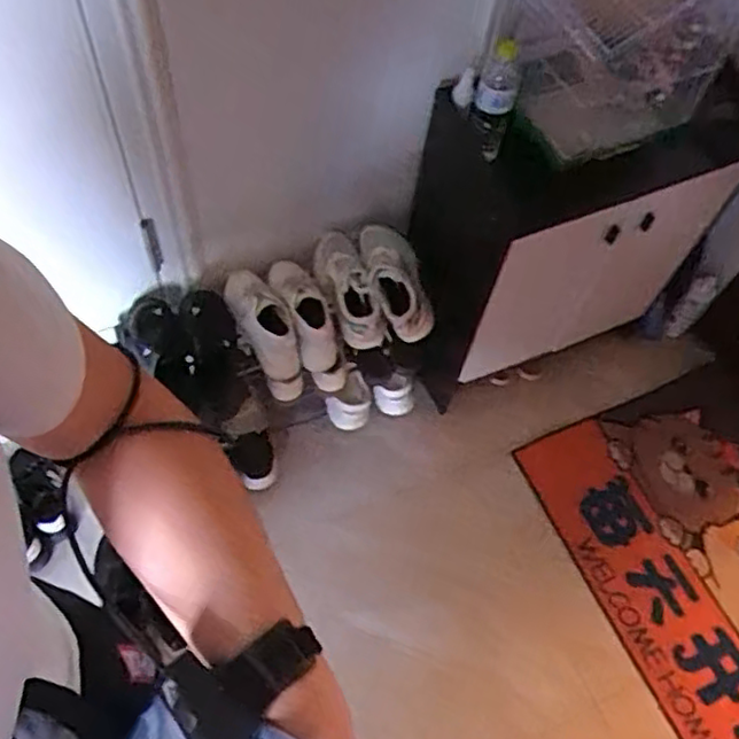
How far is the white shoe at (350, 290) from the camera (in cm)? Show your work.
Edge pixels: (324, 233), (376, 348)
True size across the line of sight ≈ 25.8 cm
Size in pixels = √((376 − 324)² + (348 − 233)²) = 126 px
Focal length ≈ 730 px
Depth = focal length × true size / size in pixels = 730 × 25.8 / 126 = 149.5 cm
